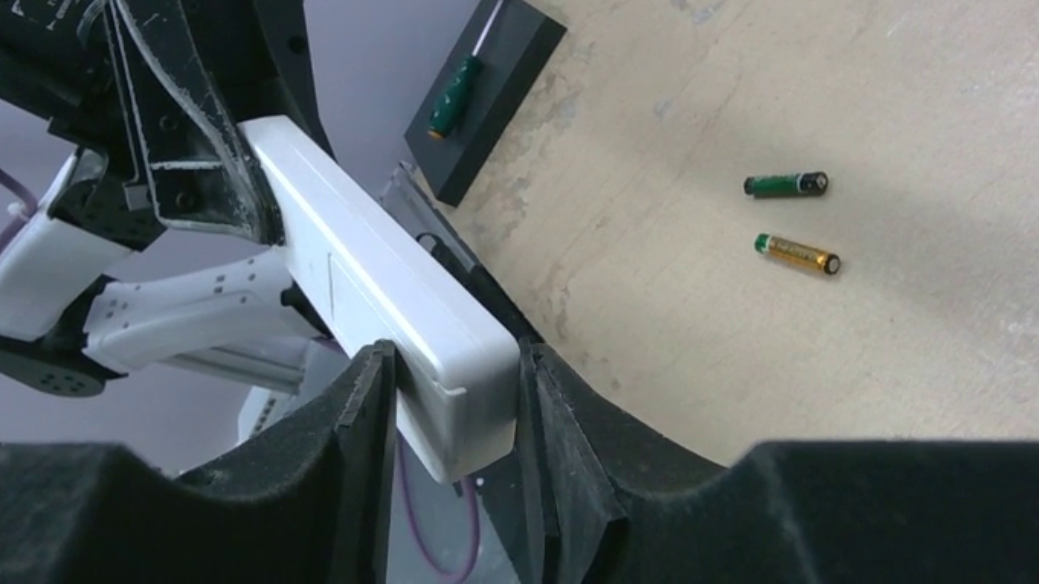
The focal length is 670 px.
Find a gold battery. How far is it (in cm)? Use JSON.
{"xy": [809, 256], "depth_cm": 31.5}
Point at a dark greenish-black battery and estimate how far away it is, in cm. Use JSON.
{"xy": [804, 183], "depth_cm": 33.2}
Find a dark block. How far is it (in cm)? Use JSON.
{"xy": [525, 35], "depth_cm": 60.2}
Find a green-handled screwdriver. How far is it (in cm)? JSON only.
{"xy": [449, 110], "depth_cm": 63.5}
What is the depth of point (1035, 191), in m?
0.254
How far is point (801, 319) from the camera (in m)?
0.317
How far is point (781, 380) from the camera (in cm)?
31.5
